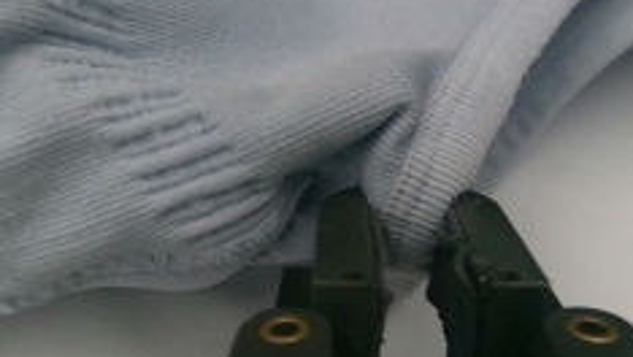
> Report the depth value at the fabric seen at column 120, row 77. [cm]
Roughly 10.0 cm from the viewpoint.
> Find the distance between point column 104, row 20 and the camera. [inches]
Roughly 4.3 in.
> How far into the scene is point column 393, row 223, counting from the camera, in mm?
I'd estimate 103 mm.
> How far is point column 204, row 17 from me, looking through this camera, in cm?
I'd estimate 12.7 cm.
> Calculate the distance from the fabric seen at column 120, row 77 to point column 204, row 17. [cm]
Looks like 3.3 cm.
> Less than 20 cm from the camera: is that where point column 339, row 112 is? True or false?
True
